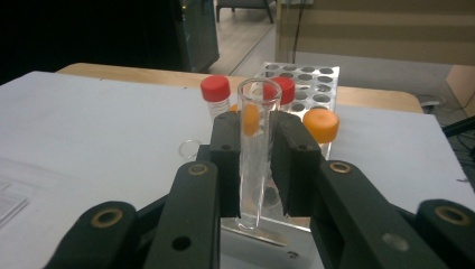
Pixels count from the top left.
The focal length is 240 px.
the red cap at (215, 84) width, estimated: 2.0cm
